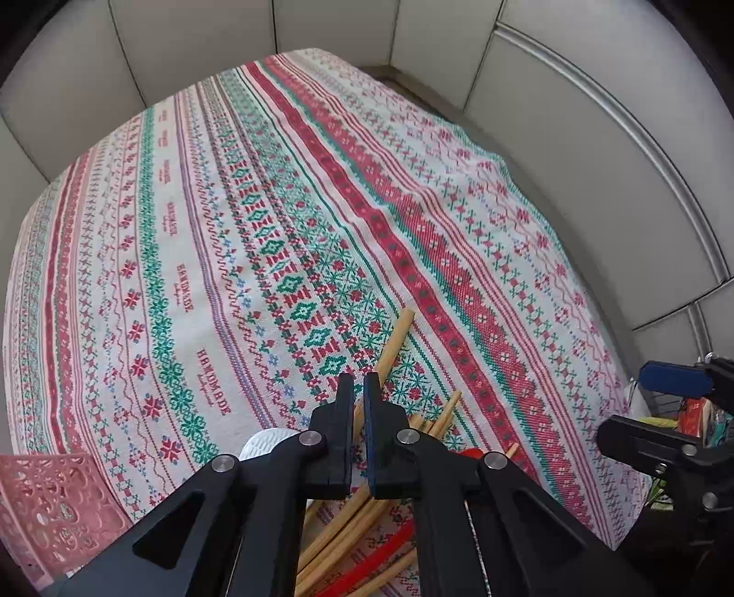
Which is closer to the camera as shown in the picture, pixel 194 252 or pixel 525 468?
pixel 525 468

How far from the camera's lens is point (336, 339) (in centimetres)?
15.9

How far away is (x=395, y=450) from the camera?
0.249 feet

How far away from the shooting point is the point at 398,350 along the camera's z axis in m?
0.159

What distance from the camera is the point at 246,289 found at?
0.548 feet

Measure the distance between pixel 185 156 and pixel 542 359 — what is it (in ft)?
1.168

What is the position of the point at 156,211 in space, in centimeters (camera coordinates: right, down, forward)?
(-17.6, -8.6, 18.8)

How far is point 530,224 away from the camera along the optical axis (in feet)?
0.658

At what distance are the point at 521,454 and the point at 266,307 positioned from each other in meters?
0.188

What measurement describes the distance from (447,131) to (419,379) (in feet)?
0.794

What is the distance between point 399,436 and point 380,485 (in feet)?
0.057

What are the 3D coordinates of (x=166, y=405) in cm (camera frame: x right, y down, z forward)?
(-11.8, 5.8, 13.7)

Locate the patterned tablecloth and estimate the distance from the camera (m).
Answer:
(229, 229), 0.184 m

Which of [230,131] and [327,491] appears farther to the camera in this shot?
[230,131]

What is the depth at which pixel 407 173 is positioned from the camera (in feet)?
0.691

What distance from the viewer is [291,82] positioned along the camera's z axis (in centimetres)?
25.7

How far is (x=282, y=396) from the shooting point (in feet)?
0.483

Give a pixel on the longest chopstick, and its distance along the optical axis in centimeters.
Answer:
(395, 340), 15.9 centimeters

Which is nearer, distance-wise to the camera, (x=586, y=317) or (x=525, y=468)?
(x=525, y=468)

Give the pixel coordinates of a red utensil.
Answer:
(376,562)

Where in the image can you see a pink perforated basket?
(50,500)
